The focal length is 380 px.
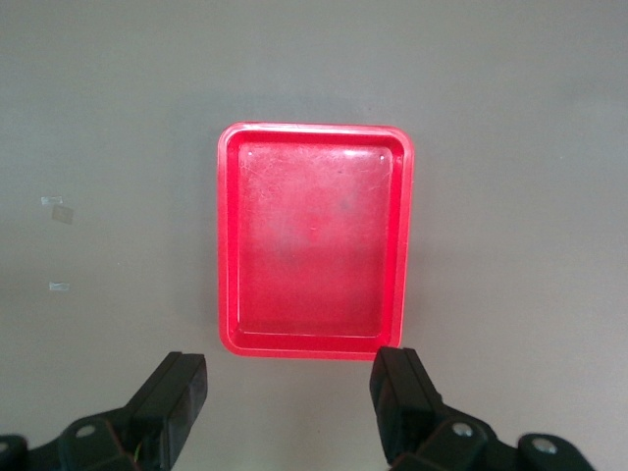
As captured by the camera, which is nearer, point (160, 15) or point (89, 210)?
point (160, 15)

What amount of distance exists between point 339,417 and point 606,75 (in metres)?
0.629

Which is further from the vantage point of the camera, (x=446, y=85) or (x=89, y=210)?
(x=89, y=210)

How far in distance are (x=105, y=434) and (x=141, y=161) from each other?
487 millimetres

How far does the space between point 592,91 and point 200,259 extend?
601 mm

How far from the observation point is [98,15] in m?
0.513

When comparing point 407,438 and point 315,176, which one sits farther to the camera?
point 315,176

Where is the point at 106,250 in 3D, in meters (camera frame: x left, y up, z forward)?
(0.314, -0.020, 0.565)

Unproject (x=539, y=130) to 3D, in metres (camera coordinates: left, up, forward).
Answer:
(-0.312, 0.150, 0.527)

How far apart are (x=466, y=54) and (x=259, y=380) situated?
0.563 m

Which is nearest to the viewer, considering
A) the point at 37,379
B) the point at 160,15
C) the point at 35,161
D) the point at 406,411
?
the point at 406,411

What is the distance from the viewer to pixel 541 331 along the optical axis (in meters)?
0.573

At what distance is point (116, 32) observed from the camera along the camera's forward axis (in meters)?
0.516

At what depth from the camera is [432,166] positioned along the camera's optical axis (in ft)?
1.762

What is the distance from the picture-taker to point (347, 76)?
520 mm

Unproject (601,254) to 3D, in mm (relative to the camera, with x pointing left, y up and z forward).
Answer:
(-418, -26, 553)

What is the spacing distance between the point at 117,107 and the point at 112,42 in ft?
0.282

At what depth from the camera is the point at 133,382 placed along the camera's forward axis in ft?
1.965

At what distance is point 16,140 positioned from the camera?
54.1 centimetres

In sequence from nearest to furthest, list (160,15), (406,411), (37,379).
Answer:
(406,411)
(160,15)
(37,379)

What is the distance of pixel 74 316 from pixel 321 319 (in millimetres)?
382

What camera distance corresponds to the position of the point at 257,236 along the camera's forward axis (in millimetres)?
556

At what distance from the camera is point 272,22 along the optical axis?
0.510m
